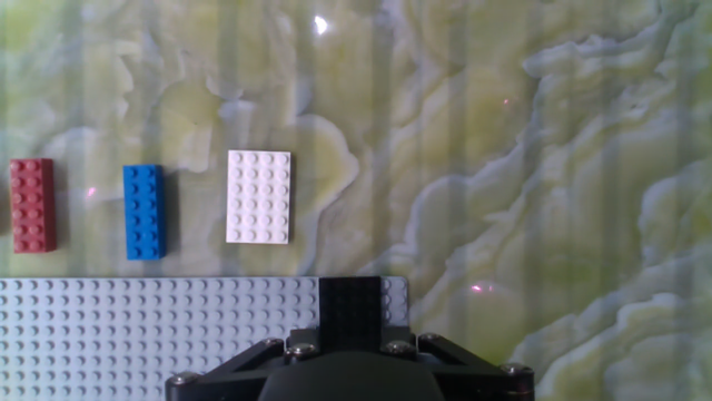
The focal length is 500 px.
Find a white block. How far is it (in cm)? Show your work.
Location: (259, 195)
Edge pixels: (258, 242), (260, 150)
Apparent size = sqrt((260 - 258)^2 + (242 - 150)^2) = 92 px
Physical size ≈ 4.8 cm
Distance from the camera = focal length * physical size / apparent size = 500 * 4.8 / 92 = 26.1 cm
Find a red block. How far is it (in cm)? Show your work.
Location: (32, 205)
Edge pixels: (30, 158), (35, 251)
Apparent size = sqrt((35 - 30)^2 + (251 - 158)^2) = 93 px
Physical size ≈ 4.6 cm
Distance from the camera = focal length * physical size / apparent size = 500 * 4.6 / 93 = 24.7 cm
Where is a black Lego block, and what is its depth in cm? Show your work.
Location: (350, 300)
Edge pixels: (319, 315), (381, 313)
Apparent size = sqrt((381 - 319)^2 + (315 - 313)^2) = 62 px
Physical size ≈ 3.0 cm
Distance from the camera = focal length * physical size / apparent size = 500 * 3.0 / 62 = 24.2 cm
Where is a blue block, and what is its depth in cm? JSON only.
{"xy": [146, 209], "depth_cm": 25.2}
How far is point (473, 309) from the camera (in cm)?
26.5
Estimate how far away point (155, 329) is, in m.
0.26
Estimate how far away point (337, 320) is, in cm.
24.1
